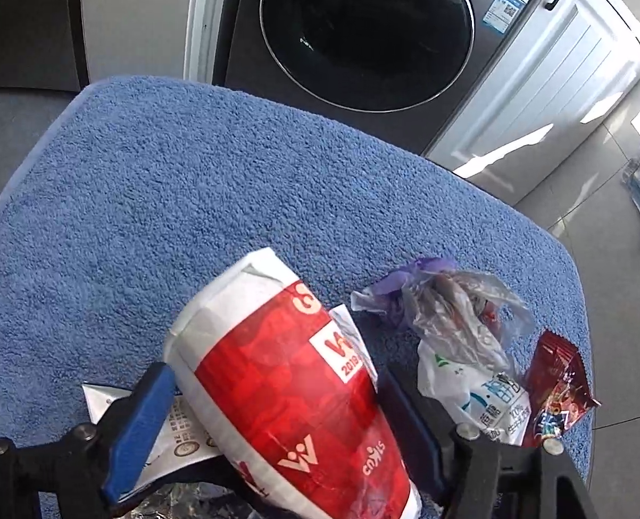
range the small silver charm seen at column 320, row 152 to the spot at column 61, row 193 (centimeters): Small silver charm not found
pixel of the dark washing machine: column 366, row 15
